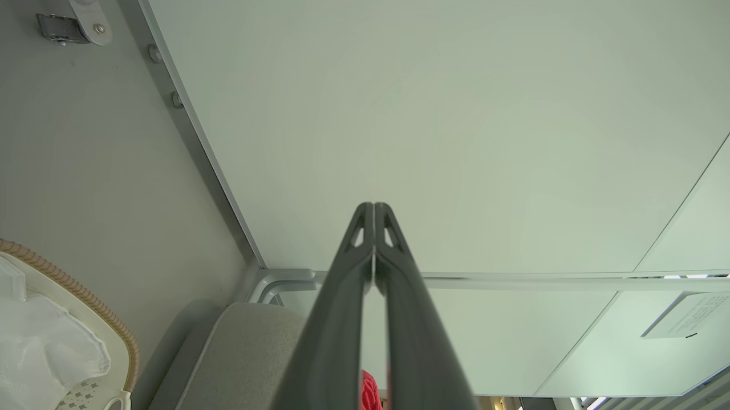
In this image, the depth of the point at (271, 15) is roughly 43.2 cm.
